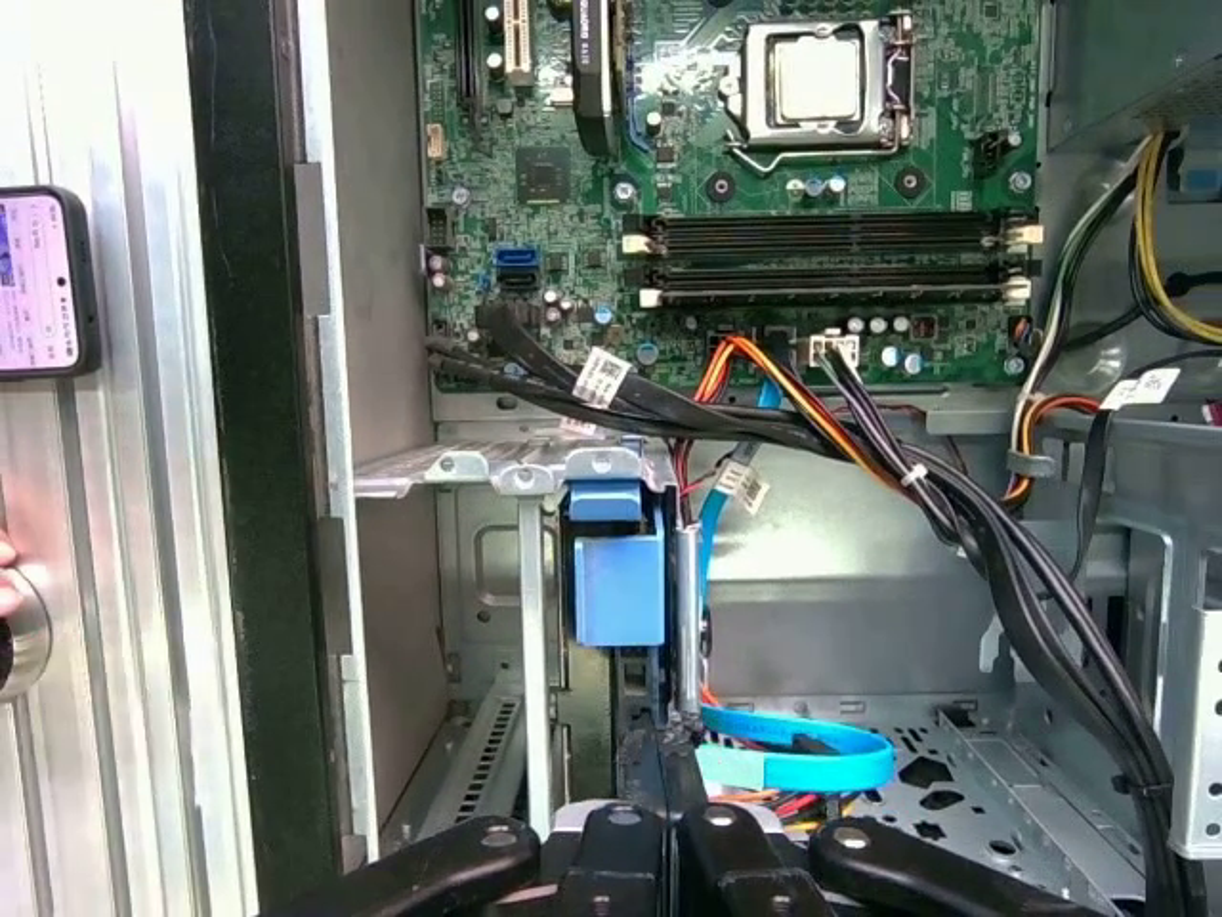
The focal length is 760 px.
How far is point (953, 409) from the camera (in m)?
0.316
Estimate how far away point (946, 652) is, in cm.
33.8
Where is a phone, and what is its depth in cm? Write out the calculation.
Position in the image: (41, 276)
Edges: (51, 186), (51, 377)
Size in pixels = 377 - 186 = 191 px
Physical size ≈ 8.0 cm
Depth = focal length × physical size / size in pixels = 760 × 8.0 / 191 = 31.8 cm
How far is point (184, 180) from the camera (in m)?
0.326
